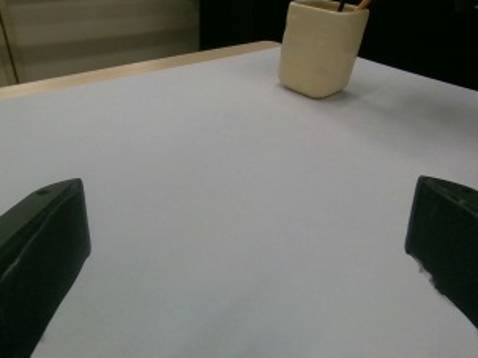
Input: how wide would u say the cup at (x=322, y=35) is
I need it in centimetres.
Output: About 9.3cm, judging by the image.
